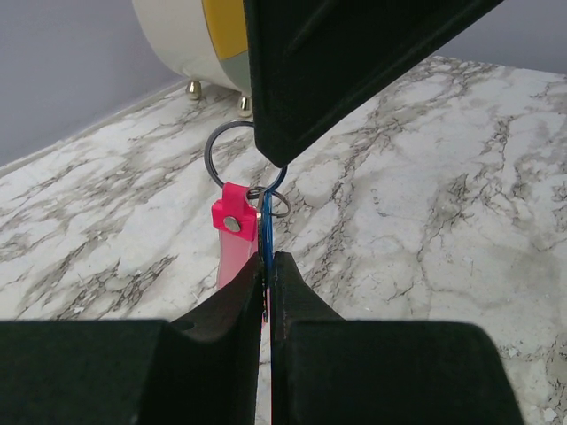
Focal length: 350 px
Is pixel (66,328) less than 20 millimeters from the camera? No
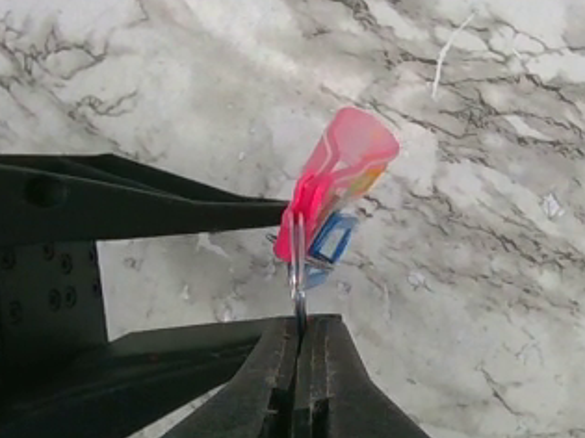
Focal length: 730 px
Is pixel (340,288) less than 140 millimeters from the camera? No
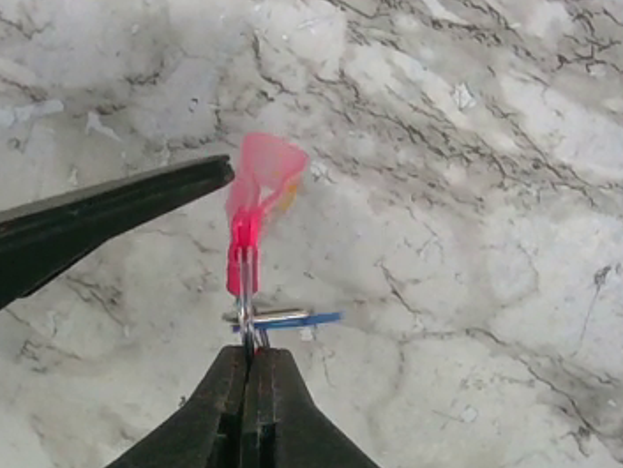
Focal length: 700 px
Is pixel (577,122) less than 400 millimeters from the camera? Yes
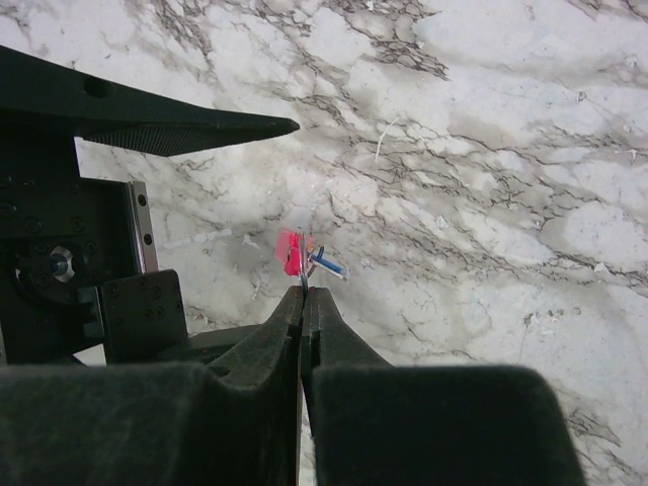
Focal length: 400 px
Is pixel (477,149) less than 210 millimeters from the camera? No
